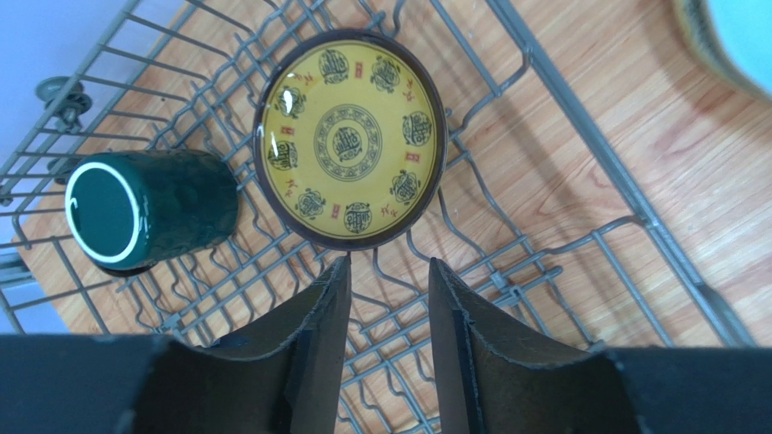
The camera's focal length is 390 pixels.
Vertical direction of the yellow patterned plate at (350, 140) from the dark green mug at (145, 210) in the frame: up
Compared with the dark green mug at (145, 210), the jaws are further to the right in the image.
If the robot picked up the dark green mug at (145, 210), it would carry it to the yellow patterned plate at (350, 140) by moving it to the right in the frame.
